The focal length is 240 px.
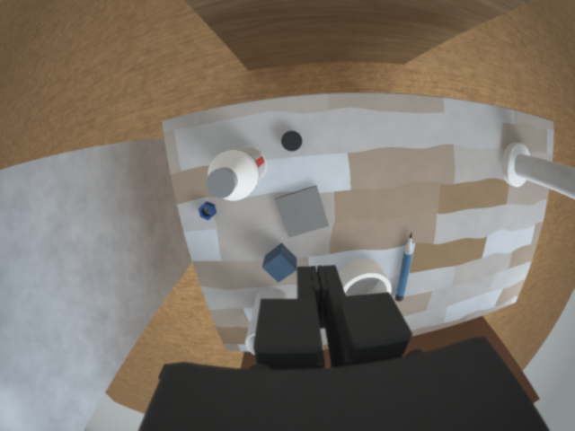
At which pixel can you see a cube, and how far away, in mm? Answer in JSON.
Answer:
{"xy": [279, 262], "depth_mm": 363}

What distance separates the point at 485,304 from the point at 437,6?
846 mm

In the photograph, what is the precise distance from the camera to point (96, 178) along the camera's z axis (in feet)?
1.510

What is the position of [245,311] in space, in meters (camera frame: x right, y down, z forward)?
(-0.086, 0.197, 0.453)

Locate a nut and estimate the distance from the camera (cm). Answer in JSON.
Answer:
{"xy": [204, 213], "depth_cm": 37.6}

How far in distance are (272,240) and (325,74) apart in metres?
1.078

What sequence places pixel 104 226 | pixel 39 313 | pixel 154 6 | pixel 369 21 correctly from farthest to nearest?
pixel 154 6
pixel 369 21
pixel 104 226
pixel 39 313

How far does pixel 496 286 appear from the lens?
0.419m

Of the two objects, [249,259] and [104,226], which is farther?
[104,226]

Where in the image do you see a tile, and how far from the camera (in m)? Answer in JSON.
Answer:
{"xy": [302, 211], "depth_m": 0.366}

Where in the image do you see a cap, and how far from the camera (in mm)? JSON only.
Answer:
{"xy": [291, 141], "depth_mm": 325}

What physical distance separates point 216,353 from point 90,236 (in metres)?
1.899

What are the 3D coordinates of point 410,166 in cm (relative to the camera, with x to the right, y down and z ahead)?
(19.8, -7.9, 33.9)

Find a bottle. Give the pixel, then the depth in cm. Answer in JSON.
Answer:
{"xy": [235, 172], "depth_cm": 23.9}

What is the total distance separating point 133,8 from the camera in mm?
905

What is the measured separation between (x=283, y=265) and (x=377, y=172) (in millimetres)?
208

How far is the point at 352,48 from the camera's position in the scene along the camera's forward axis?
835 millimetres

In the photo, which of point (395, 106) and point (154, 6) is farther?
point (154, 6)

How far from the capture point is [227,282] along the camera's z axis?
429 mm

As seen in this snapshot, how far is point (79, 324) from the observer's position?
0.343 m

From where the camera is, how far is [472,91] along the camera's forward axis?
1.026 metres

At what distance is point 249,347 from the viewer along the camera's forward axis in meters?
0.341

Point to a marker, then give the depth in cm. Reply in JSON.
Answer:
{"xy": [404, 270], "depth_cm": 38.7}
